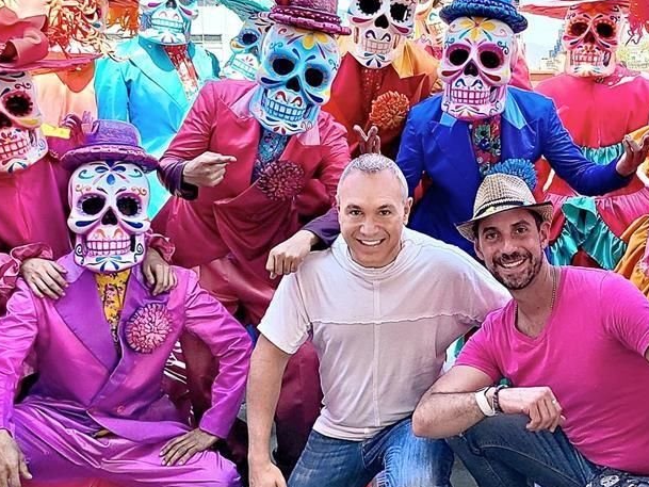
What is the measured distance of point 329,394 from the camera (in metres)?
2.97

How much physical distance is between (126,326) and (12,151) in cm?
68

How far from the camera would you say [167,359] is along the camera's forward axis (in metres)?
3.27

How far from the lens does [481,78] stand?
346 centimetres

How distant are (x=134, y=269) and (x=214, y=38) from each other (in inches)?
362

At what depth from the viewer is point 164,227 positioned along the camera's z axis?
376cm

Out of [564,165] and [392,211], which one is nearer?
[392,211]

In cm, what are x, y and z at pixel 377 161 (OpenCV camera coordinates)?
(16, -25, 276)

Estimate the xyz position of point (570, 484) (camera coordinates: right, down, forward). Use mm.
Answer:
(708, 694, 2545)

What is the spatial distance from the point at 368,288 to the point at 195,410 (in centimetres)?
103

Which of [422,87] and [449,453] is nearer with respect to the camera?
[449,453]

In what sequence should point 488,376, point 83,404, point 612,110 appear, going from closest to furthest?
point 488,376 < point 83,404 < point 612,110

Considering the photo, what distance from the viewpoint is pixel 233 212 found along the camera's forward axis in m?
3.61

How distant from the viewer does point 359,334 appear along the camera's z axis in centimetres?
283

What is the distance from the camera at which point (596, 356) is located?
2.44 metres

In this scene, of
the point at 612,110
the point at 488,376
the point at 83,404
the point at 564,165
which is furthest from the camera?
the point at 612,110

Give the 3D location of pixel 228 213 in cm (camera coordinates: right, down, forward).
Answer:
(-38, -12, 362)

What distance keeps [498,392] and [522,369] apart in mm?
175

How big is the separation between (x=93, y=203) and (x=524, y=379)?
1484mm

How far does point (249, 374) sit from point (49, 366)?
0.68 metres

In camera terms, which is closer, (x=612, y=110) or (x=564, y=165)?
(x=564, y=165)

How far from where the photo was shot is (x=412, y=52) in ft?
13.9

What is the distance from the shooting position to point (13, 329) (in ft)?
9.51
